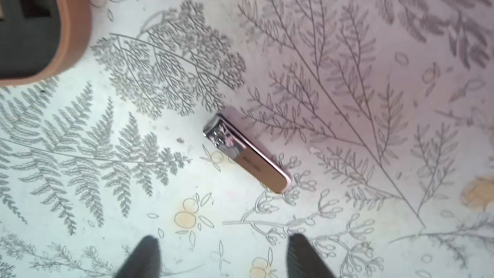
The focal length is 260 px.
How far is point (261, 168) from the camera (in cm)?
13.9
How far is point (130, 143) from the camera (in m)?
0.146
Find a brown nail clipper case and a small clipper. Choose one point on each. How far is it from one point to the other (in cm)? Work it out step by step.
Brown nail clipper case: pixel (12, 50), depth ≈ 12.0 cm
Small clipper: pixel (219, 130), depth ≈ 13.2 cm
Gap in the image plane ≈ 10.1 cm
Depth gap = 13.2 - 12.0 = 1.2 cm
Distance = sqrt(gap in the image plane^2 + depth gap^2) = sqrt(10.1^2 + 1.2^2) = 10.2 cm
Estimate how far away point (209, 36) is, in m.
0.129
